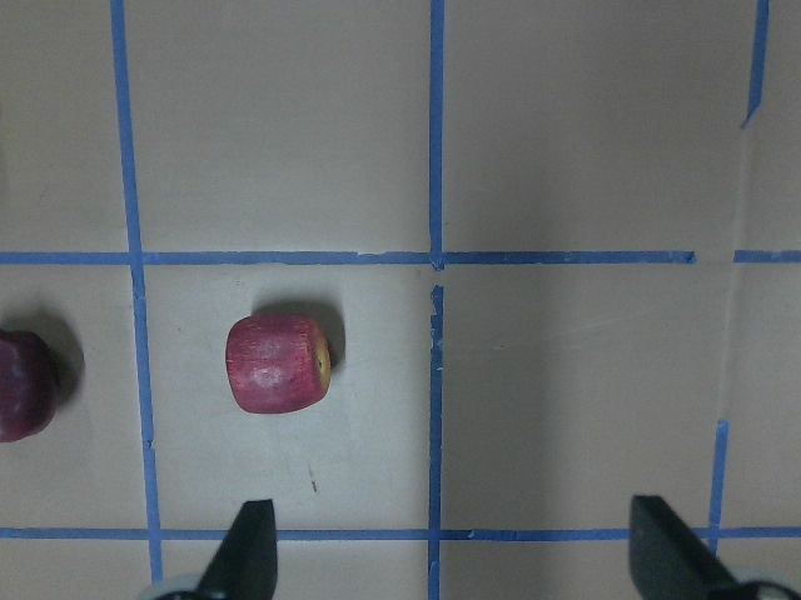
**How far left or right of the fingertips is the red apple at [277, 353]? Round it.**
left: 10cm

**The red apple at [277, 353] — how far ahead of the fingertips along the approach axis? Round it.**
approx. 25cm

